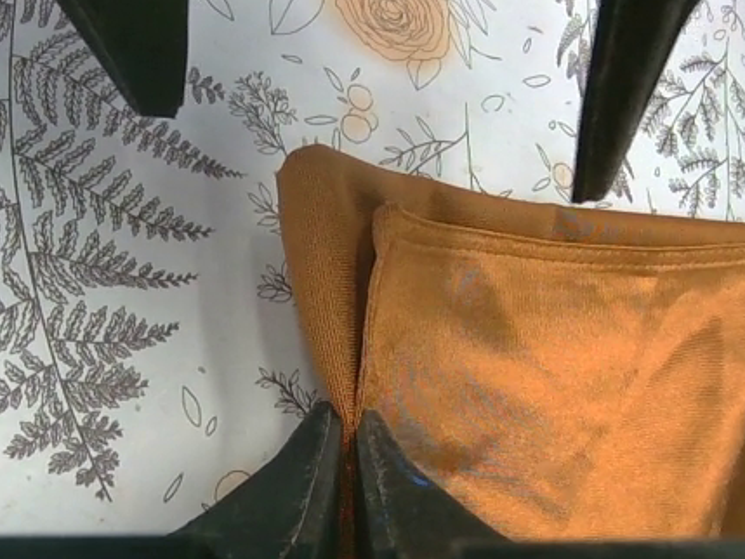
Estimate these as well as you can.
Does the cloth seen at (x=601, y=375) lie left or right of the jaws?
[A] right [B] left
[A] right
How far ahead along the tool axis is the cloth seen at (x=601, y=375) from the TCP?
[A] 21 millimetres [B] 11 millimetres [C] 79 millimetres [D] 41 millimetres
[D] 41 millimetres
